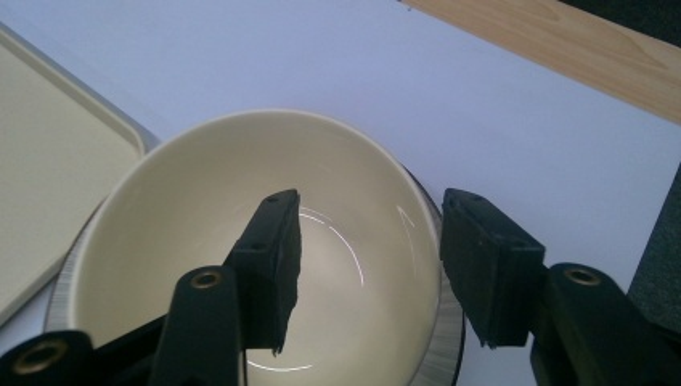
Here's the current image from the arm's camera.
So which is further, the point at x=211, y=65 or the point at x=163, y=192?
point at x=211, y=65
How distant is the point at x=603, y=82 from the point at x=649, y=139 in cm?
6.7
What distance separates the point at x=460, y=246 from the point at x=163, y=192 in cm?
11.4
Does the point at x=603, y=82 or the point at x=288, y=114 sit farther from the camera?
point at x=603, y=82
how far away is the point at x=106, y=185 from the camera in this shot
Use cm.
20.8
